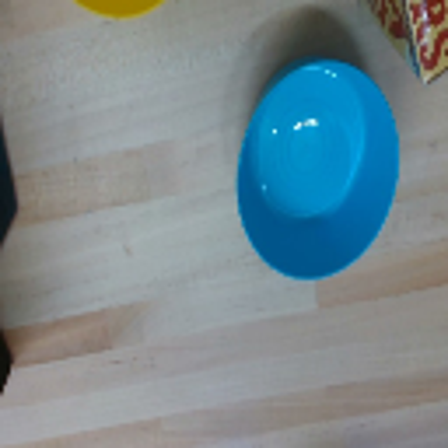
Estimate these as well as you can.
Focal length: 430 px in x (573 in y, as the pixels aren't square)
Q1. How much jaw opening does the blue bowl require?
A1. 11.8 centimeters

